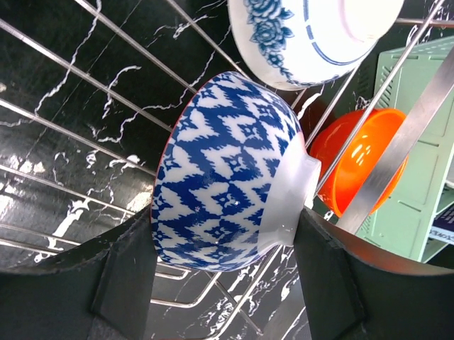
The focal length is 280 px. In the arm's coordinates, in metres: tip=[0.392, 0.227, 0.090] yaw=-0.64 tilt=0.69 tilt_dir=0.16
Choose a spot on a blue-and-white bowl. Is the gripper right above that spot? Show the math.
Blue-and-white bowl: at (237, 178)
Where the gripper would land: (226, 209)
Gap right in the picture ≈ -0.012 m (as if seen from straight overhead; perspective puts the point's pixel right of the landing spot)
Gap up in the picture ≈ 0.032 m
Picture right, in the arm's axes = (cos(yaw), sin(yaw)) = (cos(-0.64), sin(-0.64)) = (0.802, -0.597)
Picture up, in the arm's axes = (-sin(yaw), cos(yaw)) = (0.597, 0.802)
Move = gap right × picture right + gap up × picture up = -0.012 × (0.802, -0.597) + 0.032 × (0.597, 0.802) = (0.009, 0.033) m
Goal = tip + move = (0.392, 0.227) + (0.009, 0.033) = (0.401, 0.260) m
Distance to move = √(0.009² + 0.033²) = 0.034 m
Lined up (within 0.02 m)? 0.034 ≥ 0.02, so no
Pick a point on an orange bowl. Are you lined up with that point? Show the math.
Orange bowl: at (374, 136)
Where the gripper would land: (226, 209)
Gap right in the picture ≈ 0.199 m
Gap up in the picture ≈ 0.000 m
Picture right, in the arm's axes = (cos(yaw), sin(yaw)) = (cos(-0.64), sin(-0.64)) = (0.802, -0.597)
Picture up, in the arm's axes = (-sin(yaw), cos(yaw)) = (0.597, 0.802)
Move = gap right × picture right + gap up × picture up = 0.199 × (0.802, -0.597) + 0.000 × (0.597, 0.802) = (0.160, -0.119) m
Goal = tip + move = (0.392, 0.227) + (0.160, -0.119) = (0.552, 0.108) m
Distance to move = √(0.160² + (-0.119)²) = 0.199 m
Lined up (within 0.02 m)? 0.199 ≥ 0.02, so no
